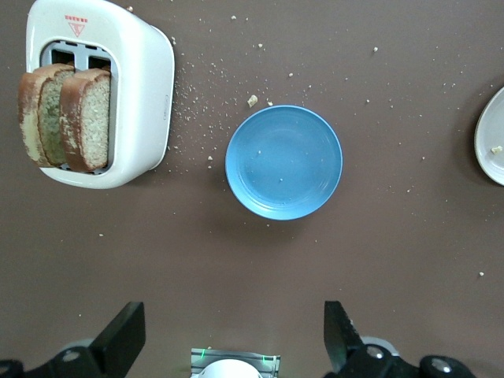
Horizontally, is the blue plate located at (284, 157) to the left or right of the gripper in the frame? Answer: right
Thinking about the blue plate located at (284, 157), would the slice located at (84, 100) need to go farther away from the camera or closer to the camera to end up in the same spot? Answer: farther
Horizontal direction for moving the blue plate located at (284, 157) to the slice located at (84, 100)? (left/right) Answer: left
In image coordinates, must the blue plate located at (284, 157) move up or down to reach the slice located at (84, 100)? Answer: up
